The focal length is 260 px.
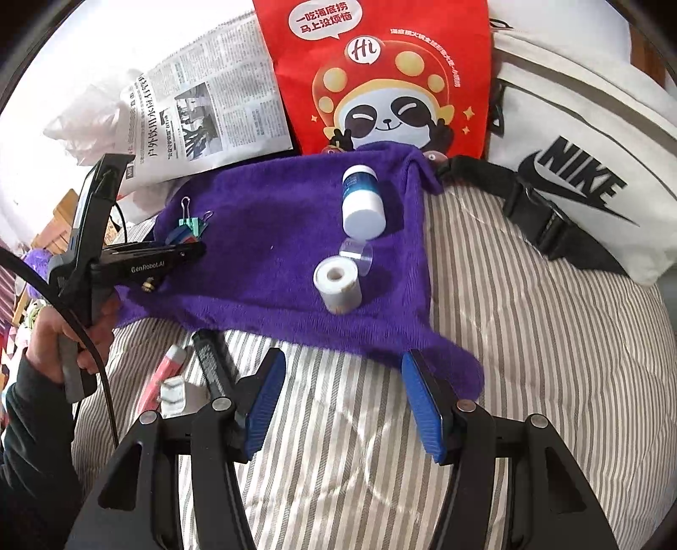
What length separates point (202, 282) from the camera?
238 mm

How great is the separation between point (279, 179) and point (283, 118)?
0.078 m

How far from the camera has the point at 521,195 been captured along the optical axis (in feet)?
0.627

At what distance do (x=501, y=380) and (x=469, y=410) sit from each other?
0.098 meters

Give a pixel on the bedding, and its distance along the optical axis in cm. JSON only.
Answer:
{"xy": [529, 339], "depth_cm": 15.2}

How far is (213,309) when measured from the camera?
6.78 inches

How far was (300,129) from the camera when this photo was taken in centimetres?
26.7

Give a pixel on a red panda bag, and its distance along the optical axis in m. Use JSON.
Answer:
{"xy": [381, 76], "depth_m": 0.197}

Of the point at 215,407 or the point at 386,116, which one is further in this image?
the point at 386,116

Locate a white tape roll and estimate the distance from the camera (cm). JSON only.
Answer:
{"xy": [339, 281], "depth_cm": 16.9}

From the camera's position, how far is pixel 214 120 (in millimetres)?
257

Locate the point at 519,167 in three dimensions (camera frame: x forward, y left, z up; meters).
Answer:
(0.211, -0.189, 0.128)

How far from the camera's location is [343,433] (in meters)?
0.144

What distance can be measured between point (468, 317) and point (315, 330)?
11.0 centimetres

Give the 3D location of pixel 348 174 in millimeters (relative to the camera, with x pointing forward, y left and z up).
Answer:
(239, -6, 110)

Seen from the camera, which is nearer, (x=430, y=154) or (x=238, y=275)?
(x=238, y=275)

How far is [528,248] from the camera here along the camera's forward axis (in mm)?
197

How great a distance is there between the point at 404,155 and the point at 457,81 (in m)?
0.104

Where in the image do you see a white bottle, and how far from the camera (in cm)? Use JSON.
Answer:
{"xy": [363, 201], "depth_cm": 20.6}

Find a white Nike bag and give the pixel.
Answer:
[571, 148]

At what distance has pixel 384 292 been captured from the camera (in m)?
0.193

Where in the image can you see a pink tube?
(163, 377)
